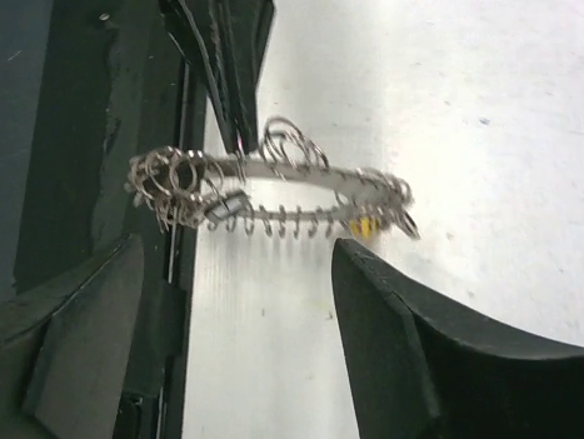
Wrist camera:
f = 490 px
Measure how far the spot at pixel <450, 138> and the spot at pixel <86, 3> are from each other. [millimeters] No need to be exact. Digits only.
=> 346
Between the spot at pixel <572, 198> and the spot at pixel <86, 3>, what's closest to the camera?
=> spot at pixel <572, 198>
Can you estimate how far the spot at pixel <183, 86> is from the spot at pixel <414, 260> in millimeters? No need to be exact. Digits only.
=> 238
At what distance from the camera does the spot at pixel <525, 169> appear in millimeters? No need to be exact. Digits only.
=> 380
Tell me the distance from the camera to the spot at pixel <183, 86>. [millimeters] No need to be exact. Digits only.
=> 416
